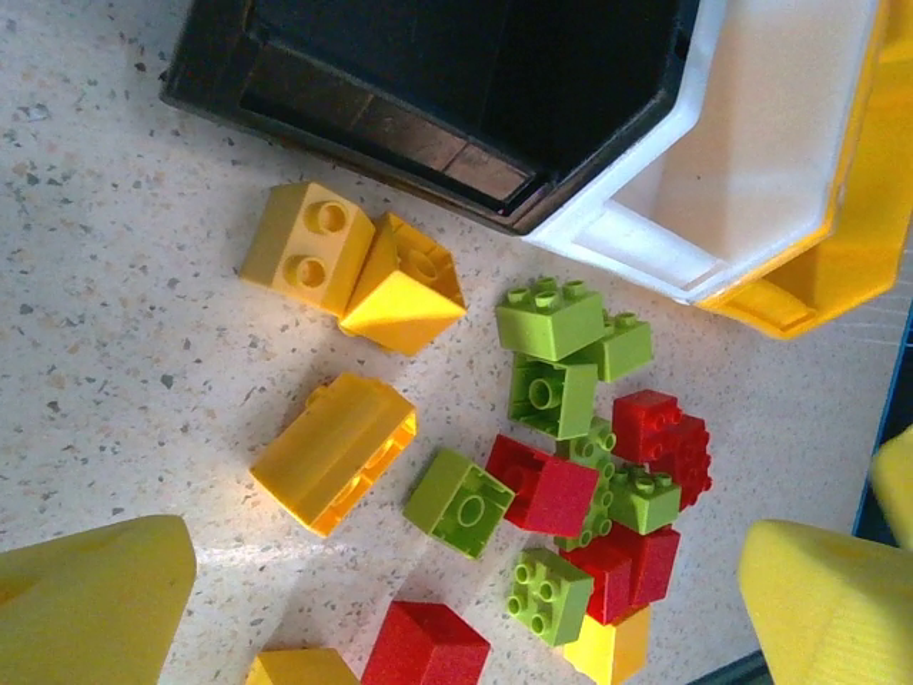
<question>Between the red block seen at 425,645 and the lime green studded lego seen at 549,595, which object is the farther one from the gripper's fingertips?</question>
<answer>the lime green studded lego</answer>
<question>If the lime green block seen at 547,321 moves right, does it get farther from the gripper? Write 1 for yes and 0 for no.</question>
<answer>1</answer>
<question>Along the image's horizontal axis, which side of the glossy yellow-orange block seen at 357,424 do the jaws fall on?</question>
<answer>right</answer>
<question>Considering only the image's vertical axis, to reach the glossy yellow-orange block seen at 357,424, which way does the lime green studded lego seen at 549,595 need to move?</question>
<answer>up</answer>
